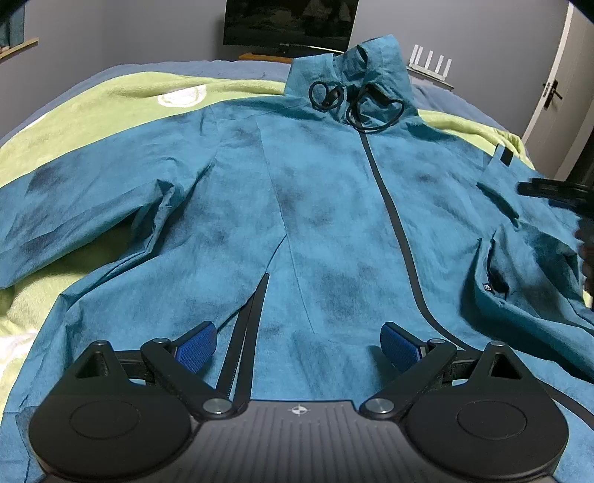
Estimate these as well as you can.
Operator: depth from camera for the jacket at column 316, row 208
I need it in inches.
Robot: Around 14.0 in.
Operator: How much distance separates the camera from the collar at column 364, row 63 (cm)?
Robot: Maybe 45.5 cm.
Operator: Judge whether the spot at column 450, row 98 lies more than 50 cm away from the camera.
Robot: yes
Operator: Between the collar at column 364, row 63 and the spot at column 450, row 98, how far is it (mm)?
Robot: 536 mm or so.
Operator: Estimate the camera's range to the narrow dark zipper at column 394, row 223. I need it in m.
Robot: 0.350 m, roughly.
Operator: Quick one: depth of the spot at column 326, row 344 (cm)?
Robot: Depth: 18.4 cm.
